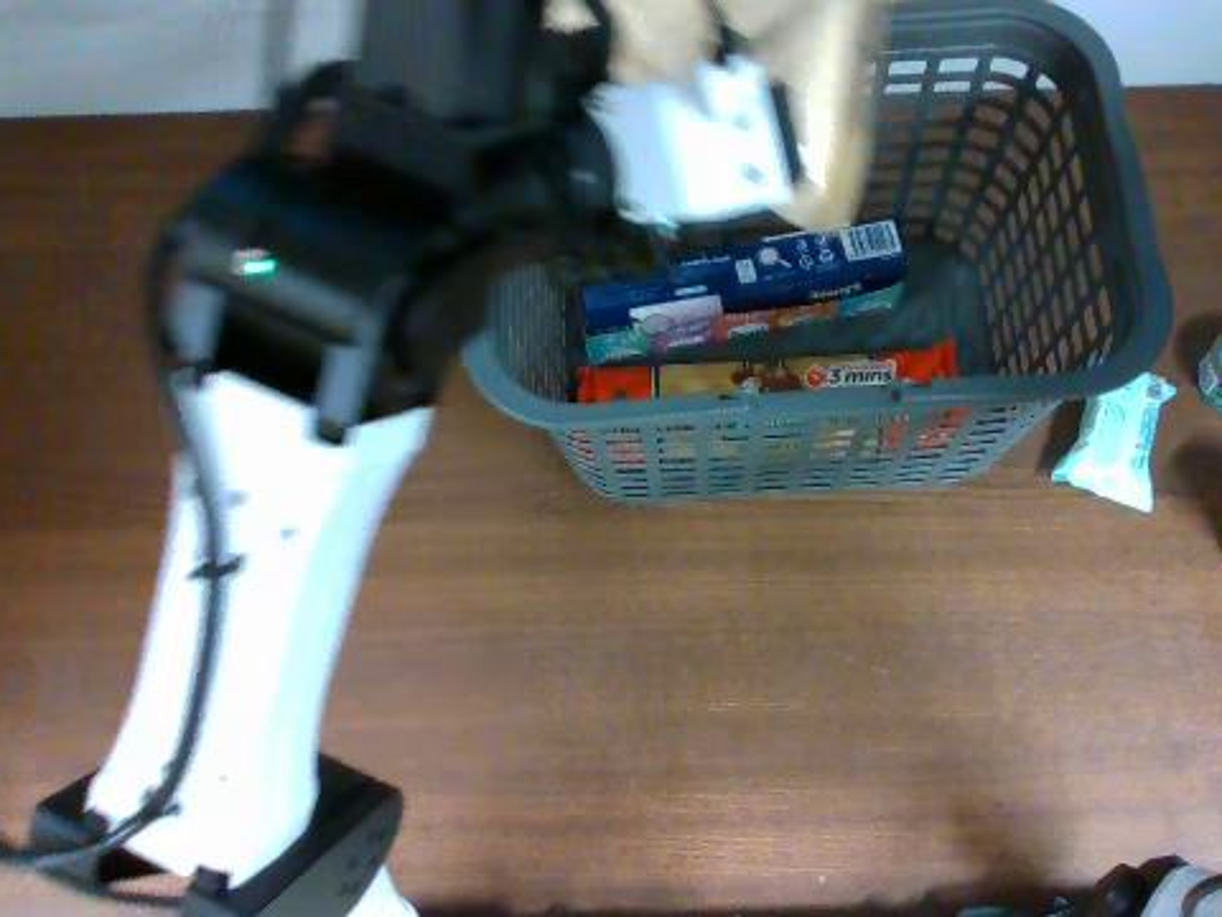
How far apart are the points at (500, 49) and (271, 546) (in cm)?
17.4
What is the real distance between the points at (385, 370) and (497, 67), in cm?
10.7
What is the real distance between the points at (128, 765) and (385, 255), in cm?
20.0
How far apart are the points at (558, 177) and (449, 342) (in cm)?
10.2
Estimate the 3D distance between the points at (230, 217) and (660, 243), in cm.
19.2
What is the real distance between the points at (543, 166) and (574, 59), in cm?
5.8
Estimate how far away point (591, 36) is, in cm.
46.5
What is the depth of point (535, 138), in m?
0.438
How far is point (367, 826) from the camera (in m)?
0.468
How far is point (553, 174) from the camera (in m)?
0.446
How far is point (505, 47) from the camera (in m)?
0.374
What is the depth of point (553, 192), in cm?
44.9
